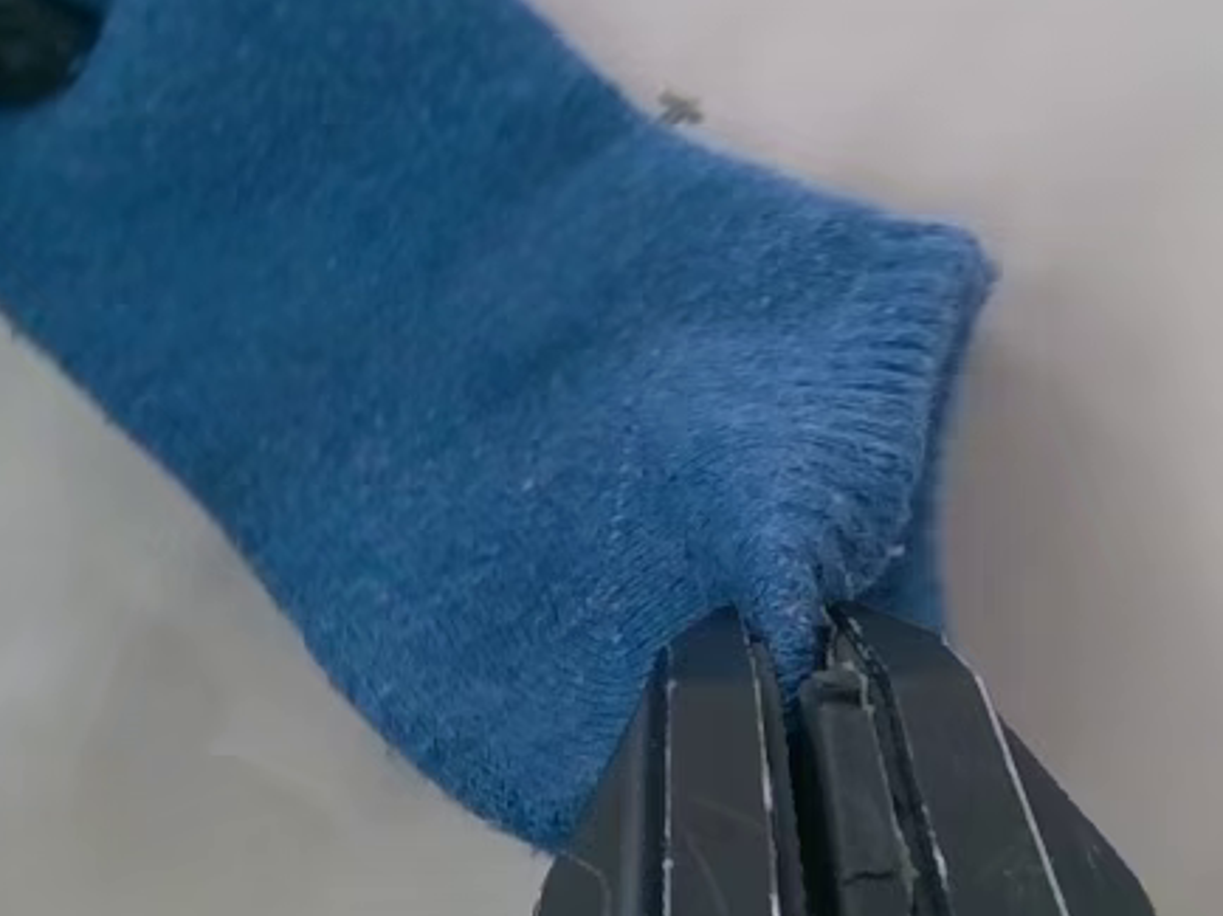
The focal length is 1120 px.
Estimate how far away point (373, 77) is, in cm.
13.1
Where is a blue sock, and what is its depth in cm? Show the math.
Location: (528, 381)
Endpoints: (233, 539), (553, 35)
Size in the image = sqrt((553 - 233)^2 + (539 - 35)^2) = 597 px
Real size ≈ 7.1 cm
Depth = focal length * real size / size in the image = 1120 * 7.1 / 597 = 13.3 cm
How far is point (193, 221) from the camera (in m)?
0.134
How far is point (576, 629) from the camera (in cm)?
10.7
